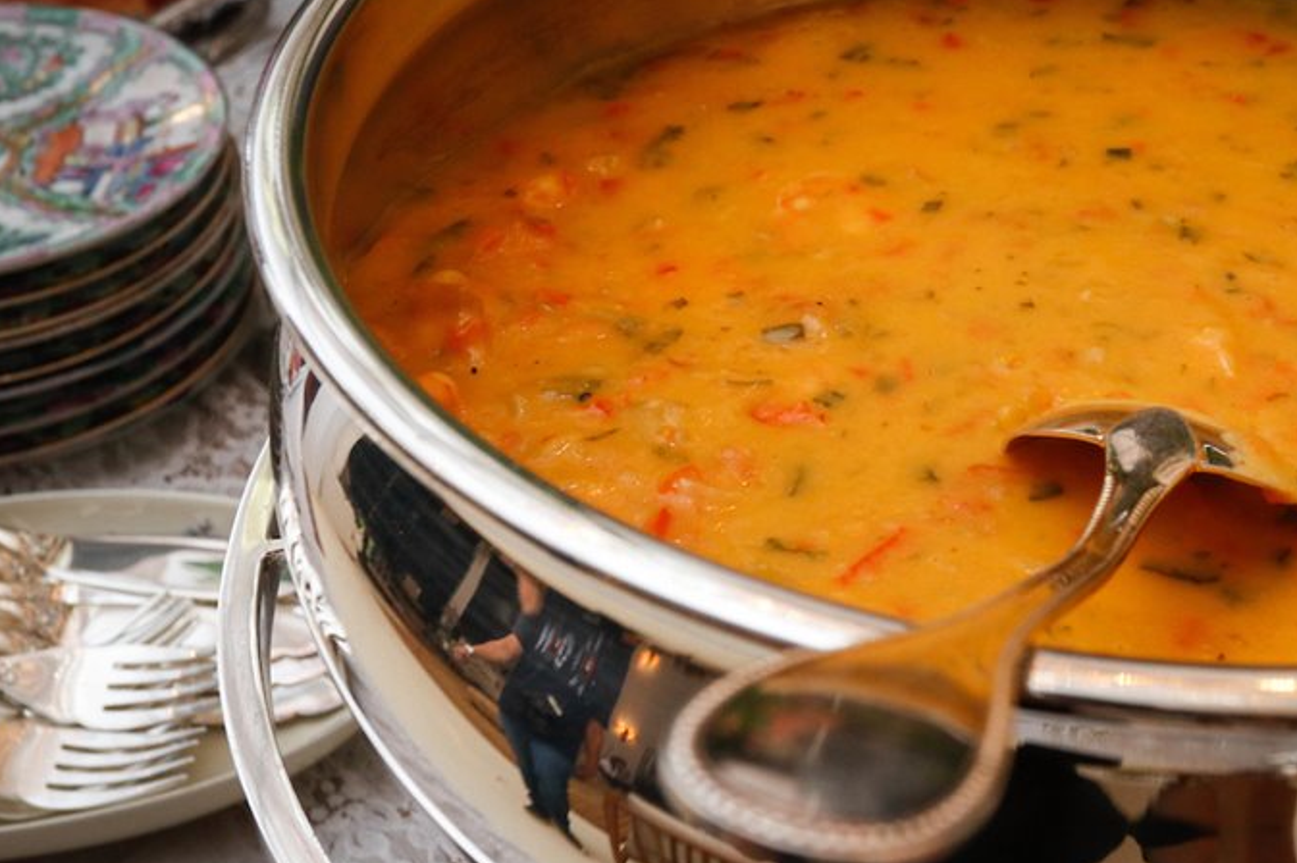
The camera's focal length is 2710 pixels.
**Question:** How far back from the lens is the silver ladle at [933, 680]?
**Answer:** ~58.7 centimetres.

